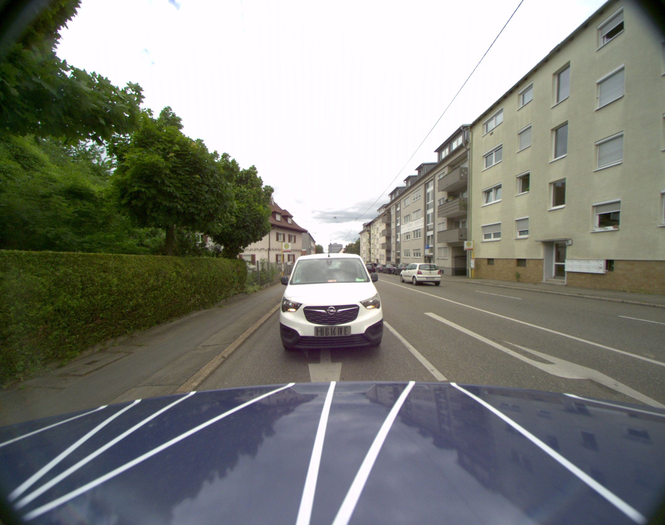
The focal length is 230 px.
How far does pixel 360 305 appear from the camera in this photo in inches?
146

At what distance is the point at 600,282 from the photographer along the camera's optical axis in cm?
1111

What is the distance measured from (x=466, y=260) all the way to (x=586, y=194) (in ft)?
42.6

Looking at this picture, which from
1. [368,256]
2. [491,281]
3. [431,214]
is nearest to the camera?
[491,281]

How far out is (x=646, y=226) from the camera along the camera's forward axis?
372 inches

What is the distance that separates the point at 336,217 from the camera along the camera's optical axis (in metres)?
34.5

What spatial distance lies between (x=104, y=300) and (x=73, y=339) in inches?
25.4

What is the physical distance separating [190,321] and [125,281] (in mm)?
2505

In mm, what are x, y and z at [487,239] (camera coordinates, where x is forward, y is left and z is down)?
(20641, -13588, -2269)

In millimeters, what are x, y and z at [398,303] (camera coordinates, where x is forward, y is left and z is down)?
(9109, -2514, 1502)

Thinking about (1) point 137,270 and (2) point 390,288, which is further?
(2) point 390,288

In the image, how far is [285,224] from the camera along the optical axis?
32.5m

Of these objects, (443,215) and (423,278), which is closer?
(423,278)

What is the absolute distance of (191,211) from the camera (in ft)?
18.4

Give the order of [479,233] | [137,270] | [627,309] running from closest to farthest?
[137,270], [627,309], [479,233]

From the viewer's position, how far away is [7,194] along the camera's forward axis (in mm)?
6144

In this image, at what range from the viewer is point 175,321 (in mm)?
5855

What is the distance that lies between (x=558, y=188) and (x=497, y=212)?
3.77 metres

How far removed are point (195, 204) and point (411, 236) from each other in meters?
33.9

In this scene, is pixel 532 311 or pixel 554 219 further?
pixel 554 219

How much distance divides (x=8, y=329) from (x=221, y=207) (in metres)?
4.44

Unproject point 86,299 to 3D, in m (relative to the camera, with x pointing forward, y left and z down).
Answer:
(3.56, 3.77, 0.53)

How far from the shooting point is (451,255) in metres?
24.3
